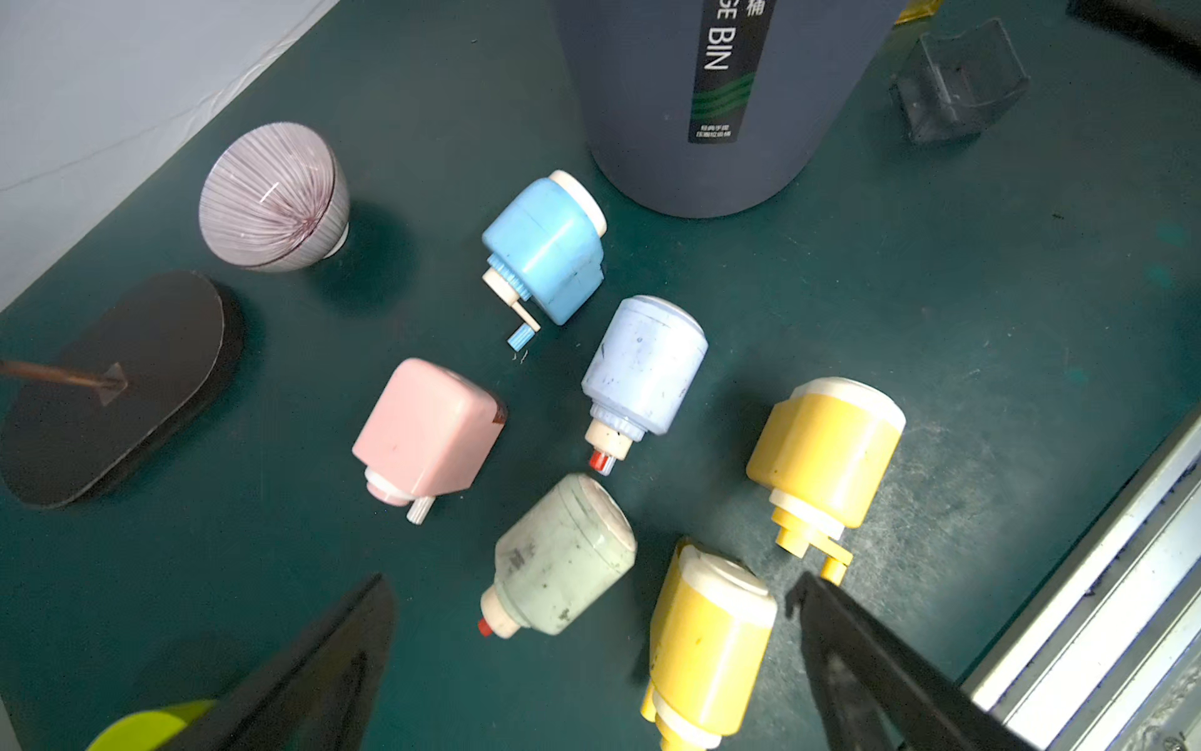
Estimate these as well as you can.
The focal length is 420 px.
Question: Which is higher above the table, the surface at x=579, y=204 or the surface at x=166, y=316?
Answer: the surface at x=579, y=204

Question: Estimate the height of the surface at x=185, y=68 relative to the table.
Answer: 3.3 cm

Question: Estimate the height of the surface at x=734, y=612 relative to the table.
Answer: 8.5 cm

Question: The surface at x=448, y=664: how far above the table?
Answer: 0.0 cm

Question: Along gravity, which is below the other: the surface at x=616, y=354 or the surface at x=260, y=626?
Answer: the surface at x=260, y=626

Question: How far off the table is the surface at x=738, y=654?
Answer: 8.2 cm

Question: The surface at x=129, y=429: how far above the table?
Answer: 2.0 cm

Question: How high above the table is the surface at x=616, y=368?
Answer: 8.6 cm

